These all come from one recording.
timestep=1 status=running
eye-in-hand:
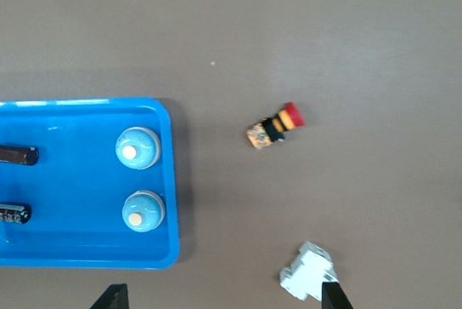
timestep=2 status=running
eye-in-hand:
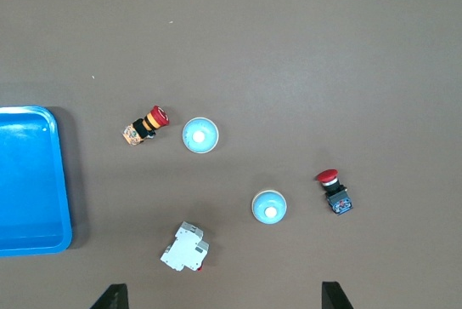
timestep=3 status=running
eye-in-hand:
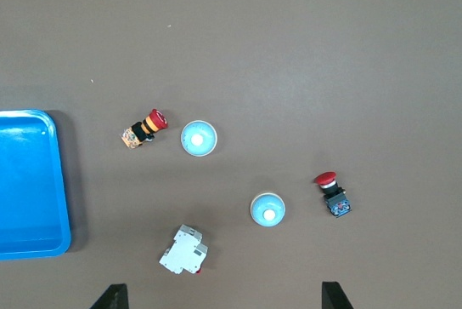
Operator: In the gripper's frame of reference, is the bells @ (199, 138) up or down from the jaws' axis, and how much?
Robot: up: 6.4 cm
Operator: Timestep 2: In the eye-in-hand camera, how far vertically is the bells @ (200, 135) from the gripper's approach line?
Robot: up: 7.0 cm
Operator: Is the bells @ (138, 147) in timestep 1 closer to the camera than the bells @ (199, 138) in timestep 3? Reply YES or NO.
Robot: YES
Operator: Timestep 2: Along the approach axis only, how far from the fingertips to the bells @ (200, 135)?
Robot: 40.6 cm
